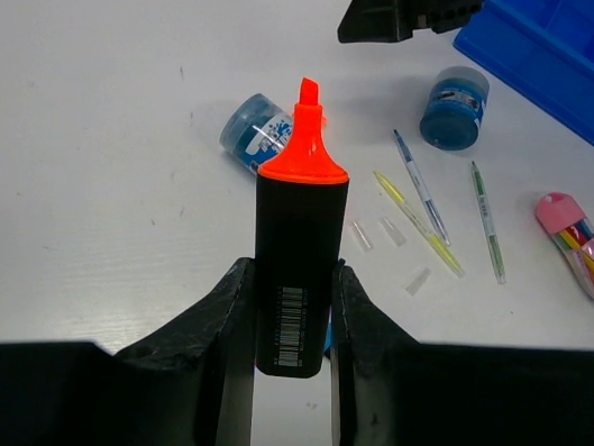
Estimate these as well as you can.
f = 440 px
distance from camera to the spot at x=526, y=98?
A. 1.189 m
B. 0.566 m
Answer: B
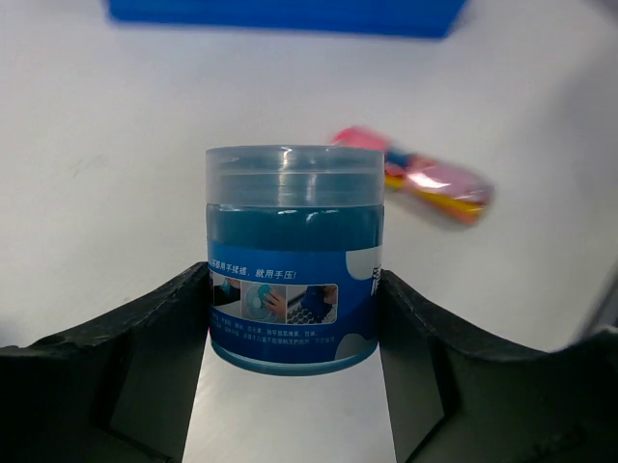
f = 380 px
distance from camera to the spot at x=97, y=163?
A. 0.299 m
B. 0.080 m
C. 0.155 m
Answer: A
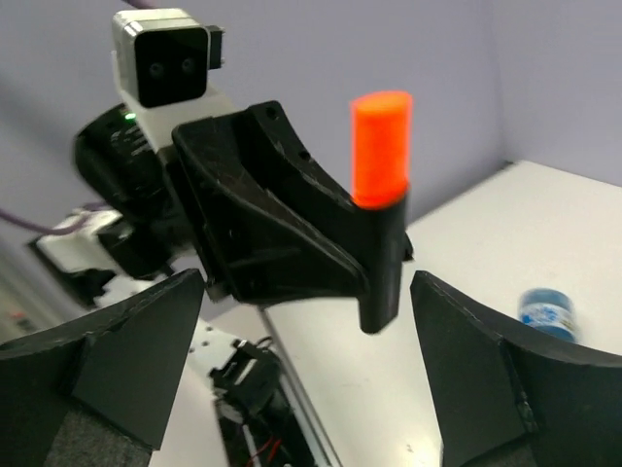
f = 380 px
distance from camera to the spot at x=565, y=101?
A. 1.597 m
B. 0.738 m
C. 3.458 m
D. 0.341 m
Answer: B
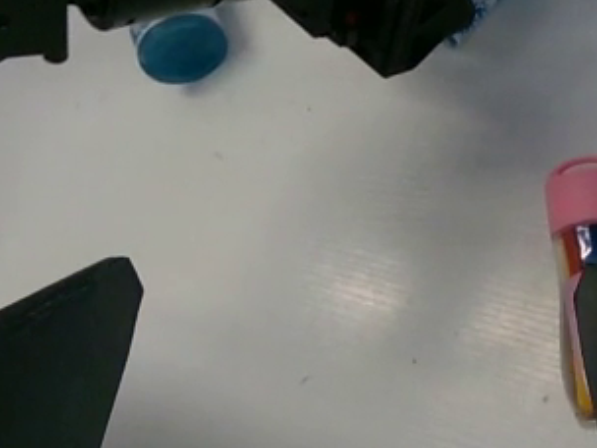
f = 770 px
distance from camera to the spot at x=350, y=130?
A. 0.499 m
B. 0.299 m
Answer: A
